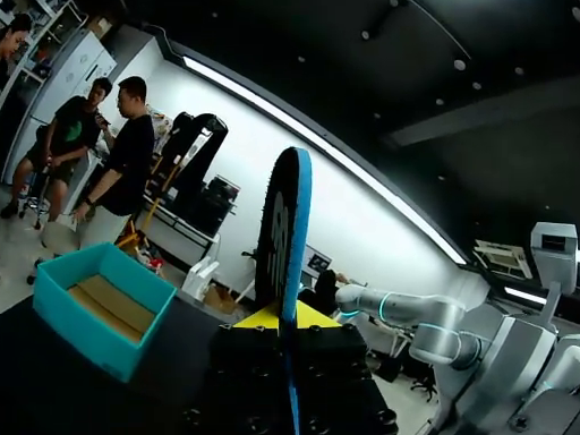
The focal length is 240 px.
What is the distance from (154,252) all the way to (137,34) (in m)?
2.938

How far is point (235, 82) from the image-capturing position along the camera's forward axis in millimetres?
2588

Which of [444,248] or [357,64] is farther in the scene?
[444,248]

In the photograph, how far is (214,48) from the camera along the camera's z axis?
252.1 cm

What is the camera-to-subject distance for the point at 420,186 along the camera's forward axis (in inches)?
133.93

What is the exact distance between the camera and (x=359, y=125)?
3073 millimetres

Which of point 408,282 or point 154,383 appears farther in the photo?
point 408,282

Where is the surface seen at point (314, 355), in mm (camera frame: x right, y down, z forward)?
(9, 50, 76)

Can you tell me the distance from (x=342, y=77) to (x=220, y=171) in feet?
6.629

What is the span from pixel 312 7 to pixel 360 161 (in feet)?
6.744

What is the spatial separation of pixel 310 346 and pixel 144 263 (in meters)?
2.303

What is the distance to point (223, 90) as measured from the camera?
301.5cm

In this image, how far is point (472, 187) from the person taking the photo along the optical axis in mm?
2934

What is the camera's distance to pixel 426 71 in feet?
5.789

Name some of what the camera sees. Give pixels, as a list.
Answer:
- insole (286, 218)

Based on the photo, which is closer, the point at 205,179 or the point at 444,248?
the point at 205,179

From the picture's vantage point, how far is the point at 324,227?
134.77 inches

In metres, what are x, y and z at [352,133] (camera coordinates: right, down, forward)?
(0.865, -1.154, 3.064)
